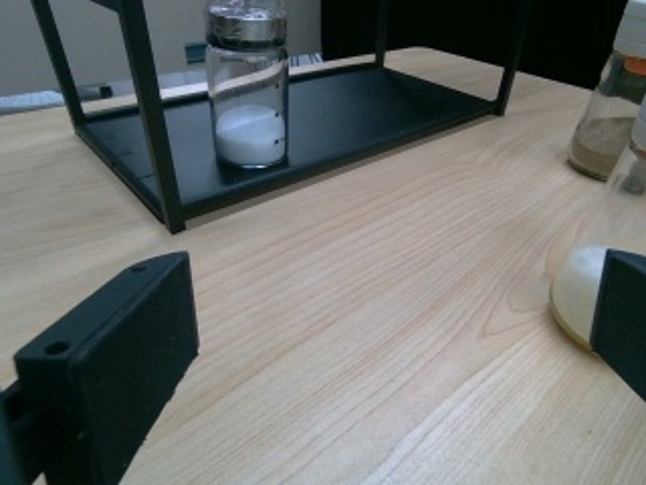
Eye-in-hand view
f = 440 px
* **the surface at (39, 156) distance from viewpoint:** 40.6 centimeters.
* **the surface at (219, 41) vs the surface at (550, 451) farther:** The surface at (219, 41).
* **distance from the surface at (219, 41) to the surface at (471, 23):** 92.1 centimeters.
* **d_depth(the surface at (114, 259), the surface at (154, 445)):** 10.5 centimeters.
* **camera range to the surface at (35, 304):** 24.8 centimeters.
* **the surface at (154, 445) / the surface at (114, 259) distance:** 14.2 centimeters.
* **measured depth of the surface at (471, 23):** 104.3 centimeters.
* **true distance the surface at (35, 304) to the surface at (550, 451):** 26.9 centimeters.
